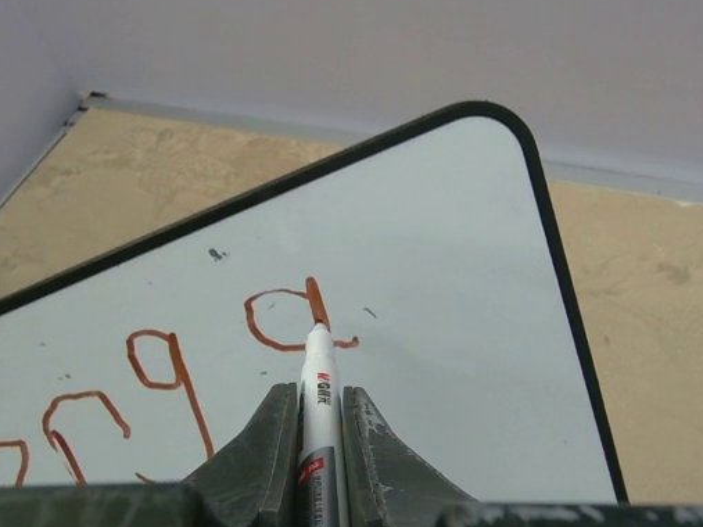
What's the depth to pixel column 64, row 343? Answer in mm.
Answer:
219
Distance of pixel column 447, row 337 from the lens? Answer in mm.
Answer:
231
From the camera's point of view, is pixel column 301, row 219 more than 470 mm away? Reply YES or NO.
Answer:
NO
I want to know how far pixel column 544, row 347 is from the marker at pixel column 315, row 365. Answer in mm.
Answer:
122
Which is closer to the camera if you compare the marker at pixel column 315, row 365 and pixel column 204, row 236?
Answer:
marker at pixel column 315, row 365
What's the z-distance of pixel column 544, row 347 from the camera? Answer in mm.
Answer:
233
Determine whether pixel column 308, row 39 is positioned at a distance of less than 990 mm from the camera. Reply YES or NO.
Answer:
YES
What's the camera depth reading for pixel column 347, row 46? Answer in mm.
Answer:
567
